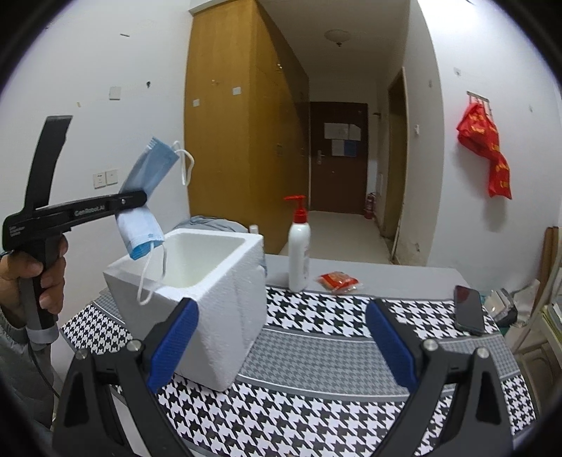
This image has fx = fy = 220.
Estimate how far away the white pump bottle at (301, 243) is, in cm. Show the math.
Physical size: about 4.4 cm
Edge pixels: (287, 244), (310, 243)
Size in the image = sqrt((310 - 287)^2 + (244 - 243)^2) = 23 px
Distance from the camera = focal length * physical size / size in the image = 220 * 4.4 / 23 = 42.1 cm
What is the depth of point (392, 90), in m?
1.876
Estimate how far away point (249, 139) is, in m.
1.373
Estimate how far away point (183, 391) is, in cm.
22.0
